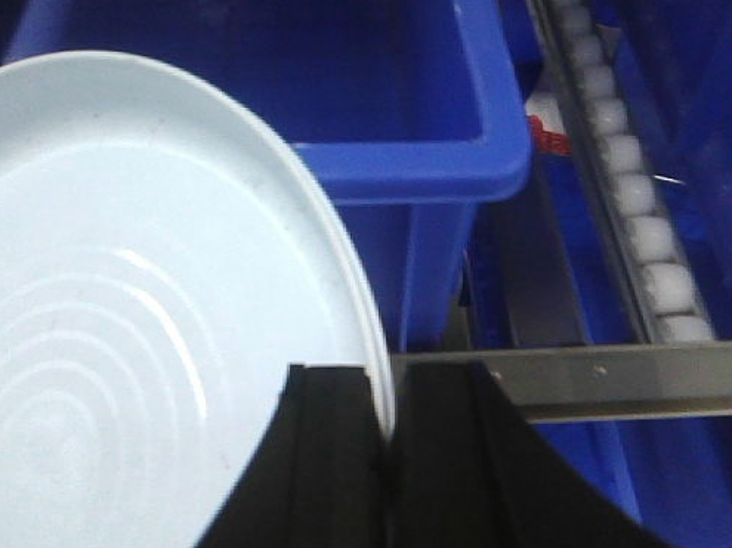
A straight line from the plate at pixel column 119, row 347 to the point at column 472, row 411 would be 8.3 centimeters long.
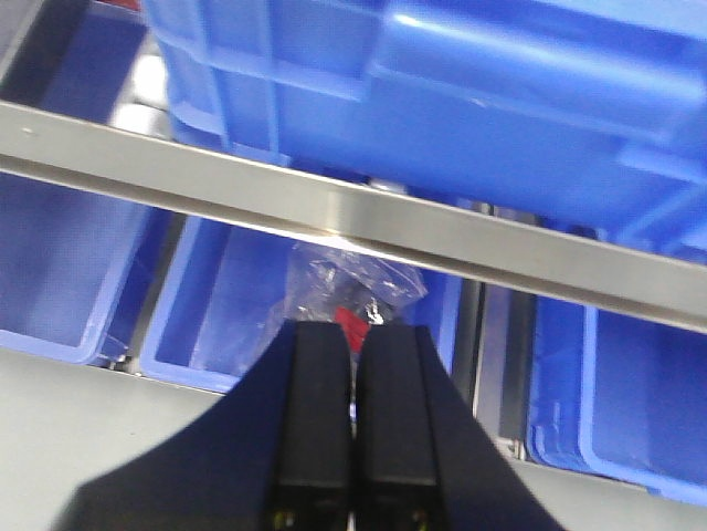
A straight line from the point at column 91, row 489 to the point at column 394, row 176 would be 22.6 centimeters long.
